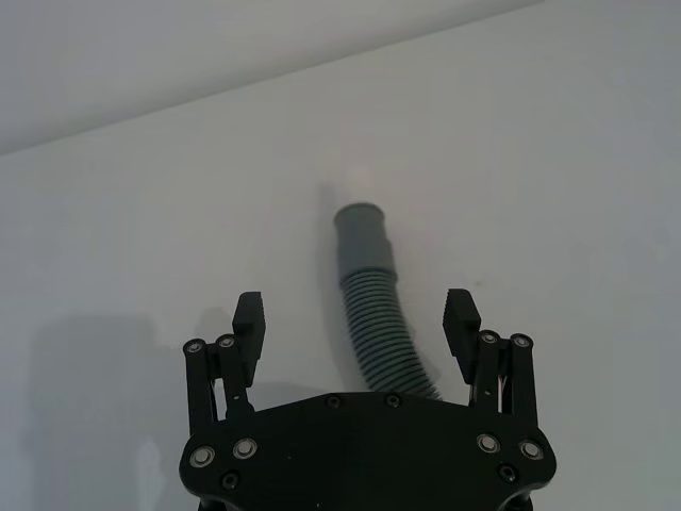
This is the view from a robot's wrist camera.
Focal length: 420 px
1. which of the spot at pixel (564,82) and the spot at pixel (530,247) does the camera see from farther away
spot at pixel (564,82)
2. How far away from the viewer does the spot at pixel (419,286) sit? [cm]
18.7
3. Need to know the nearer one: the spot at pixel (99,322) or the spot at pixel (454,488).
spot at pixel (454,488)
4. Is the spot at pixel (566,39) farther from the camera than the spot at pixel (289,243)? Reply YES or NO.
YES
